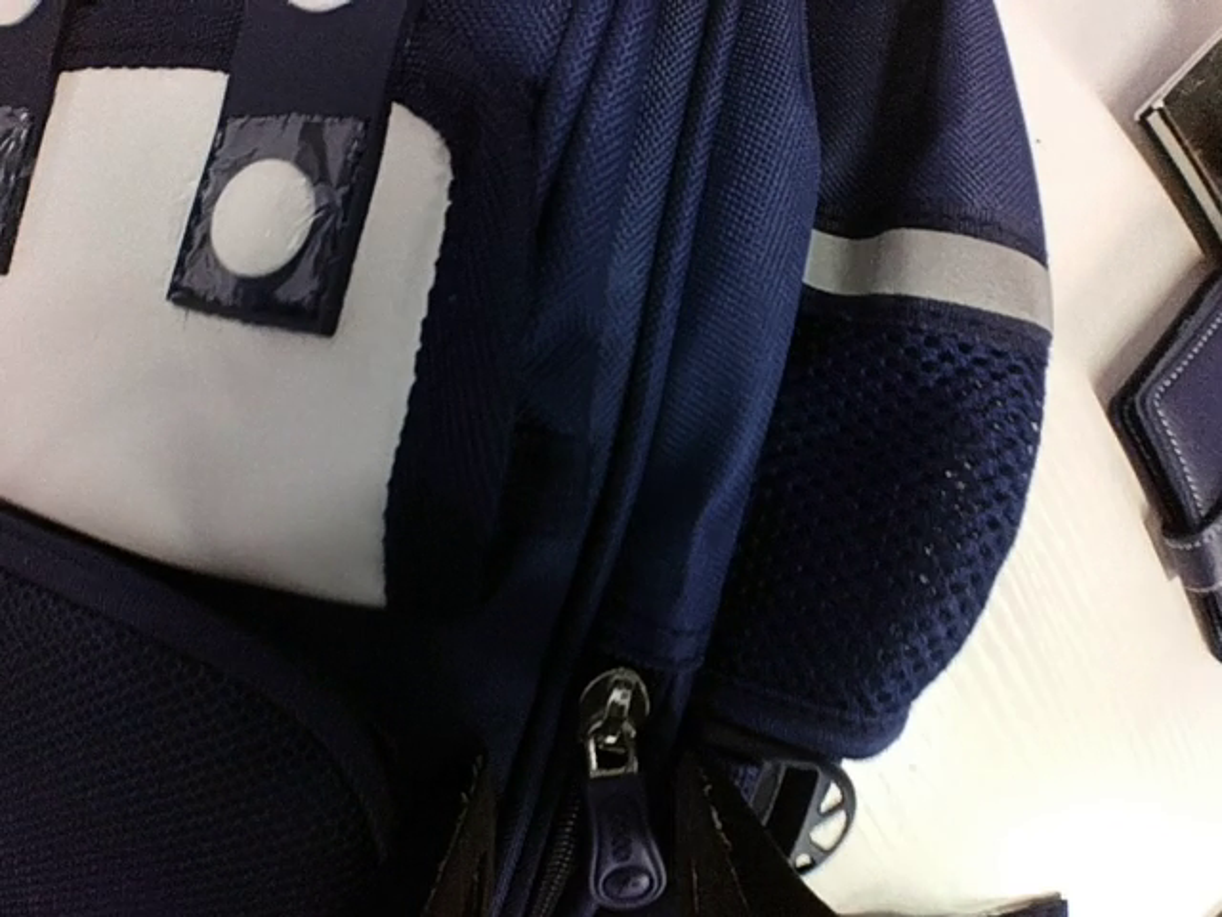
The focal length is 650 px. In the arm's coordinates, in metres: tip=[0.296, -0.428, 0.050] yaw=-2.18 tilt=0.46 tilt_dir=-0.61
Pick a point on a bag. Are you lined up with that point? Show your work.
Bag: at (524, 392)
Where the gripper would land: (596, 775)
Error right in the picture ≈ -0.009 m
Error up in the picture ≈ 0.058 m
Picture right, in the arm's axes = (cos(yaw), sin(yaw)) = (cos(-2.18), sin(-2.18)) = (-0.572, -0.820)
Picture up, in the arm's axes = (-sin(yaw), cos(yaw)) = (0.820, -0.572)
Move = error right × picture right + error up × picture up = -0.009 × (-0.572, -0.820) + 0.058 × (0.820, -0.572) = (0.053, -0.026) m
New position = tip + move = (0.296, -0.428) + (0.053, -0.026) = (0.349, -0.454) m
Length of the move = √(0.053² + (-0.026)²) = 0.059 m
Lined up (within 0.02 m)? 0.059 ≥ 0.02, so no
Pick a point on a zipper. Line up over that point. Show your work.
Zipper: at (625, 868)
Where the gripper would land: (596, 775)
Error right in the picture ≈ 0.004 m
Error up in the picture ≈ -0.009 m
Picture right, in the arm's axes = (cos(yaw), sin(yaw)) = (cos(-2.18), sin(-2.18)) = (-0.572, -0.820)
Picture up, in the arm's axes = (-sin(yaw), cos(yaw)) = (0.820, -0.572)
Move = error right × picture right + error up × picture up = 0.004 × (-0.572, -0.820) + (-0.009) × (0.820, -0.572) = (-0.010, 0.002) m
New position = tip + move = (0.296, -0.428) + (-0.010, 0.002) = (0.286, -0.426) m
Length of the move = √((-0.010)² + 0.002²) = 0.010 m
Lined up already (within 0.02 m)? 0.010 < 0.02, so yes
